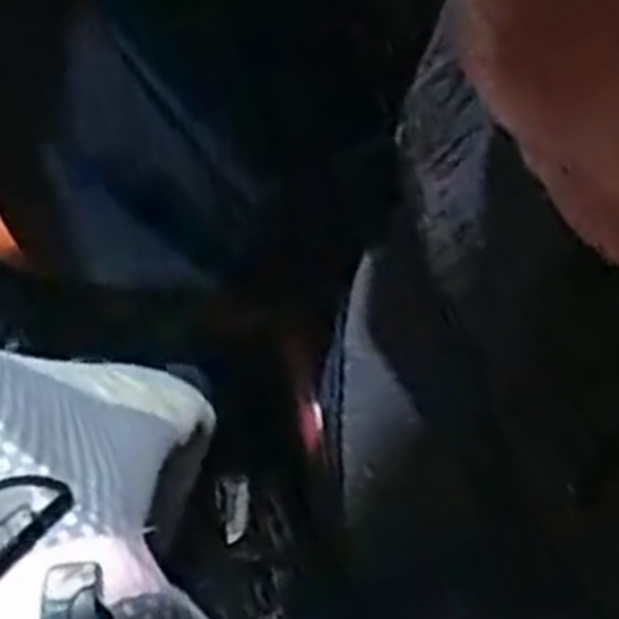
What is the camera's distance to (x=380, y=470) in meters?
0.47

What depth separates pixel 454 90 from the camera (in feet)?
1.02

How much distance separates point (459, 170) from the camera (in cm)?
33.4

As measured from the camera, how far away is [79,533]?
30.0 centimetres

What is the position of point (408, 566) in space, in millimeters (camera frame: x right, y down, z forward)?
(39, 100, 446)

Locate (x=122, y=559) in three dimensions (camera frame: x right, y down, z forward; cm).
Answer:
(-5.1, 6.7, 30.1)

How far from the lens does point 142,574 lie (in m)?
0.30

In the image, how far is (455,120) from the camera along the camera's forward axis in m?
0.32

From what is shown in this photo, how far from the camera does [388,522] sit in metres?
0.46

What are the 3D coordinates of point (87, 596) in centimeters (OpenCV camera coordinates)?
(-5.6, 7.2, 28.0)

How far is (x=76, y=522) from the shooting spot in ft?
0.99

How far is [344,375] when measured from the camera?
0.50m
